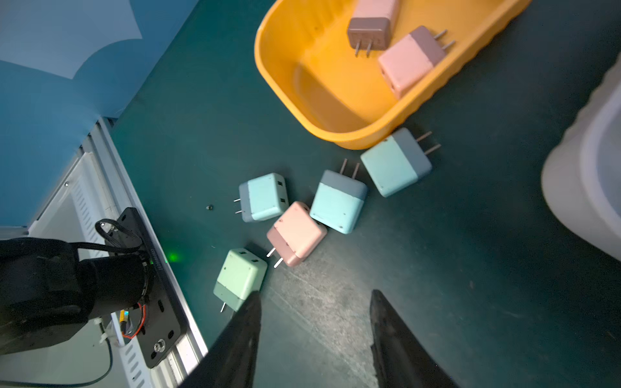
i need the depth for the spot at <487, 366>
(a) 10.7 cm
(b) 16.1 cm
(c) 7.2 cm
b
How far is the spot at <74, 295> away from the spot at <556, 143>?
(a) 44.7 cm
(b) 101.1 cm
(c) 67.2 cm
a
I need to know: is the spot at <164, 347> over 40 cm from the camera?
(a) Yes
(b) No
b
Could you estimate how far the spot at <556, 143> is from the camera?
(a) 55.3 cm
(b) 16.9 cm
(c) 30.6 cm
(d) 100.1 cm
b
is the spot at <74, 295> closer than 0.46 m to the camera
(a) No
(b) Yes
b
